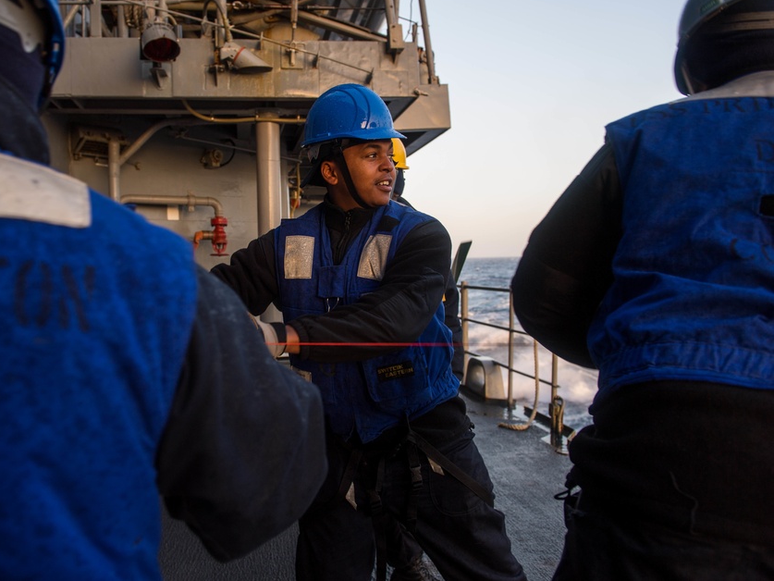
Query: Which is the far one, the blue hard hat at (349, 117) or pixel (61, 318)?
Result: The blue hard hat at (349, 117)
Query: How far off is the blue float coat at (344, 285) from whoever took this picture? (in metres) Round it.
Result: 1.8 metres
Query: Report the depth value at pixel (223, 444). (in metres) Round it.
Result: 1.0 metres
